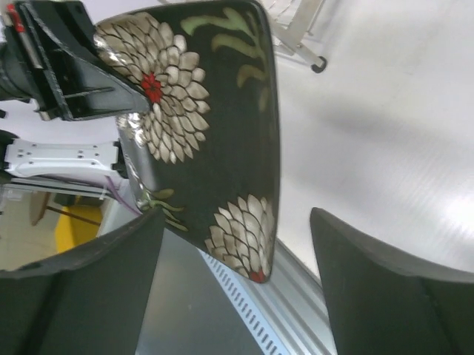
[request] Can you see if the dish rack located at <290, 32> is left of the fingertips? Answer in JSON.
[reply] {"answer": false}
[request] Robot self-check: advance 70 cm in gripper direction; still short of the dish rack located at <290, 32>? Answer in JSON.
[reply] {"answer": false}
